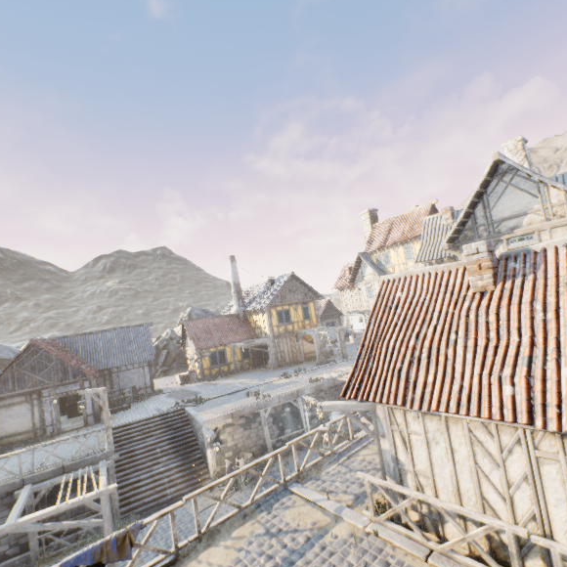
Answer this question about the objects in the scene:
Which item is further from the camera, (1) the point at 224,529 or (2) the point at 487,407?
(1) the point at 224,529

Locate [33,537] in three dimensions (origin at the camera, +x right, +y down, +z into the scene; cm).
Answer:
(-1028, 1046, 1222)

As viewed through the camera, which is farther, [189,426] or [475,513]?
[189,426]

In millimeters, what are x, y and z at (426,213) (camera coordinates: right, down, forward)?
(12724, -6147, 28542)

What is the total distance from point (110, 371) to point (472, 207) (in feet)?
88.0

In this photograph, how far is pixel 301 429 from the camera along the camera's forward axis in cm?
1988

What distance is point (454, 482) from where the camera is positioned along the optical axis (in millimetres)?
6357

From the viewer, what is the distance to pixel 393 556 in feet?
21.4

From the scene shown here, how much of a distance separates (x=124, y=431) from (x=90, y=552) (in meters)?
13.8

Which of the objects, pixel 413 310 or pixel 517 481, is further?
pixel 413 310

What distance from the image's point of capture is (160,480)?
638 inches

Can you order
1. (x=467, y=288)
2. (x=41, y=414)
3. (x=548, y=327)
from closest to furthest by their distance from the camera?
1. (x=548, y=327)
2. (x=467, y=288)
3. (x=41, y=414)

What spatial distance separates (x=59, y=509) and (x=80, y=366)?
404 inches

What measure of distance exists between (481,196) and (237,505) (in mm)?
14303

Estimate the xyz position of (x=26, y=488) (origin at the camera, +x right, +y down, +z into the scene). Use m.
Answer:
(-10.62, 8.50, 12.34)

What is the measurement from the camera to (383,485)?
7217 mm

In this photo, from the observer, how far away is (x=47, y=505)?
1315cm

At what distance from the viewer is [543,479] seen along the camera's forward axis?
5.32 metres

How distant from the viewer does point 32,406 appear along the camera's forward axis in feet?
59.1

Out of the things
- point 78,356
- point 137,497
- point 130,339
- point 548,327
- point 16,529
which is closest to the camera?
point 548,327

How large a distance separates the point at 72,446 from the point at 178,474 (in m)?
5.78

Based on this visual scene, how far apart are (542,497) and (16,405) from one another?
2382 centimetres

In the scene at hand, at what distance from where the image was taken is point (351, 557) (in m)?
6.62
